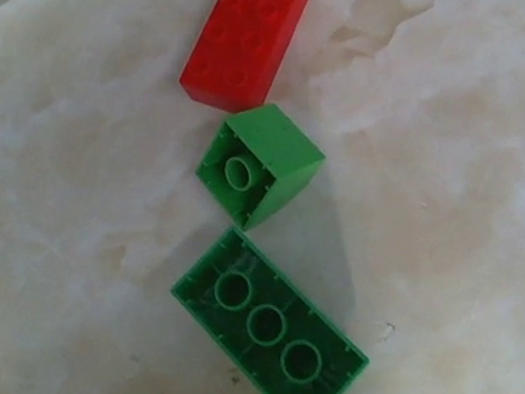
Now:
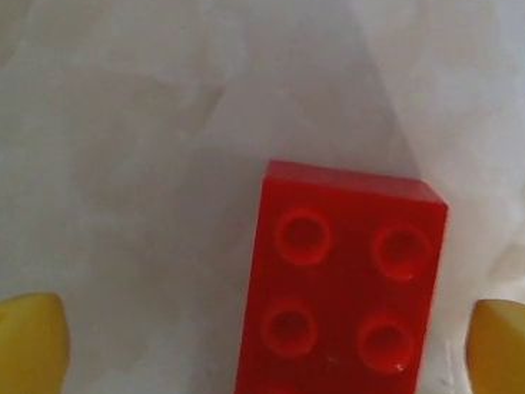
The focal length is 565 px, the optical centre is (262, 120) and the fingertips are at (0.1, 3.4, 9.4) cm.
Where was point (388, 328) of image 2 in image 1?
[270, 5]
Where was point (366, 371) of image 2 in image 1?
[256, 19]
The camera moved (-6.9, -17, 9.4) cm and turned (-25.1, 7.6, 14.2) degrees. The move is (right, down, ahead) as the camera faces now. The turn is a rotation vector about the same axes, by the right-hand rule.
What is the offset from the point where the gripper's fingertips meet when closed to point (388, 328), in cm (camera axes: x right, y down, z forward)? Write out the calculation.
Same point in image 1: (270, 5)
Lens distortion: small
Without the rotation = (270, 5) rotated by (25.1, -7.6, -14.2) degrees = (117, -288)
Disparity in y = -288 − 328 = -616 px
Pixels from centre = -288 − 120 = -408 px
Depth = (focal length × move down − pixels from centre × move ahead) ÷ disparity = (565 × (-17) − (-408) × 9.4) ÷ (-616) = (-9605 − (-3835.2)) ÷ (-616) = -5769.8 ÷ (-616) = 9.4 cm
Right of the camera = (x − centre x) × depth ÷ focal length = (388 − 262) × 9.4 ÷ 565 = 2.1 cm
Down from the camera = (y − centre y) × depth ÷ focal length = (328 − 120) × 9.4 ÷ 565 = 3.5 cm
Offset = (right, down, depth) − fingertips = (2.1, 3.5, 9.4) − (0.1, 3.4, 9.4) = (2.0, 0.1, 0.0) cm
Would closing now pinch that exact spot? maybe
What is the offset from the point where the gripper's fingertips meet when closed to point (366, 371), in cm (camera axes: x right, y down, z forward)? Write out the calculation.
Same point in image 1: (256, 19)
Lens distortion: small
Without the rotation = (256, 19) rotated by (25.1, -7.6, -14.2) degrees = (105, -264)
Disparity in y = -264 − 371 = -635 px
Pixels from centre = -264 − 120 = -384 px
Depth = (focal length × move down − pixels from centre × move ahead) ÷ disparity = (565 × (-17) − (-384) × 9.4) ÷ (-635) = (-9605 − (-3609.6)) ÷ (-635) = -5995.4 ÷ (-635) = 9.4 cm
Right of the camera = (x − centre x) × depth ÷ focal length = (366 − 262) × 9.4 ÷ 565 = 1.7 cm
Down from the camera = (y − centre y) × depth ÷ focal length = (371 − 120) × 9.4 ÷ 565 = 4.2 cm
Offset = (right, down, depth) − fingertips = (1.7, 4.2, 9.4) − (0.1, 3.4, 9.4) = (1.6, 0.8, 0.0) cm
Would closing now pinch that exact spot? yes
